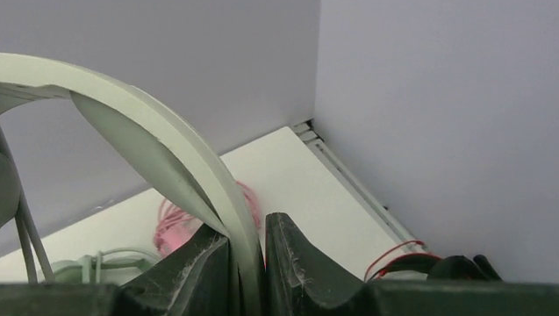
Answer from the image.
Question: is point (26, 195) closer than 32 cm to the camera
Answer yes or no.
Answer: No

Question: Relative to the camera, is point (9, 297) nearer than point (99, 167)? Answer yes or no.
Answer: Yes

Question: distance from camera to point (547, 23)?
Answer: Roughly 39.2 cm from the viewpoint.

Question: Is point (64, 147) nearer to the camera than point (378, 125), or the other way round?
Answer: It looks like point (64, 147) is nearer.

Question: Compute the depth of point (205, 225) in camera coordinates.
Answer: Point (205, 225) sits about 11.7 cm away.

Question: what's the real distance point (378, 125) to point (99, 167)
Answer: They're about 50.1 cm apart.

